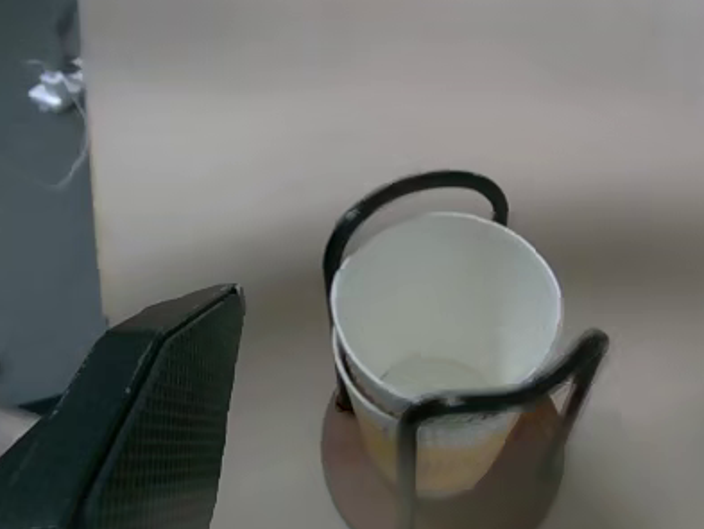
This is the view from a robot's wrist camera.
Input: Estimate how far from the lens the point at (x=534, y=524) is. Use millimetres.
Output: 275mm
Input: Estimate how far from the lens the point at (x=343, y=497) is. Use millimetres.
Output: 288mm
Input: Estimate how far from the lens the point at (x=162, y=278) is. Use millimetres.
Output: 366mm
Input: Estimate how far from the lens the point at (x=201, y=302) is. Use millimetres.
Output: 91mm
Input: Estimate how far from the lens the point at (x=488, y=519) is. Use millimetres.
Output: 278mm
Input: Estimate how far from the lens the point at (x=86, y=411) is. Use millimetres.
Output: 68mm
